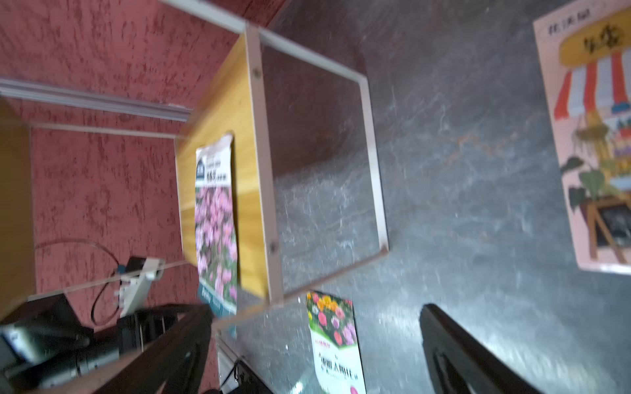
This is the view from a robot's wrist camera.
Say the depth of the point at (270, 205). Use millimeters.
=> The depth is 168 mm.
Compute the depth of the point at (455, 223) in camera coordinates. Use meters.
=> Roughly 0.213 m.
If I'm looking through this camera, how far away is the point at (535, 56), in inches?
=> 6.6 in or so.
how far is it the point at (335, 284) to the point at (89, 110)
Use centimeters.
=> My estimate is 82.3 cm.
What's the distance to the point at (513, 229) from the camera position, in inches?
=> It's about 7.2 in away.
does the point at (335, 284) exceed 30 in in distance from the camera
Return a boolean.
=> false
